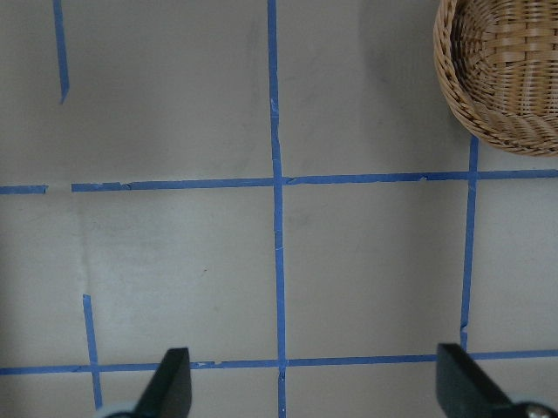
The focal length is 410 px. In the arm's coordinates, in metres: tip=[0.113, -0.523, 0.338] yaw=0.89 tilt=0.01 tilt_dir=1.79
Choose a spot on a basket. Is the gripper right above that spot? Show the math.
Basket: at (494, 45)
Where the gripper would land: (289, 227)
Error right in the image ~ 0.232 m
Error up in the image ~ 0.205 m
Image right, in the arm's axes = (cos(yaw), sin(yaw)) = (cos(0.89), sin(0.89)) = (0.629, 0.777)
Image up, in the arm's axes = (-sin(yaw), cos(yaw)) = (-0.777, 0.629)
Move = error right * image right + error up * image up = 0.232 * (0.629, 0.777) + 0.205 * (-0.777, 0.629) = (-0.013, 0.309) m
Goal = tip + move = (0.113, -0.523) + (-0.013, 0.309) = (0.100, -0.214) m
Length of the move = sqrt((-0.013)**2 + 0.309**2) = 0.309 m
Lined up (within 0.02 m)? 0.309 >= 0.02, so no
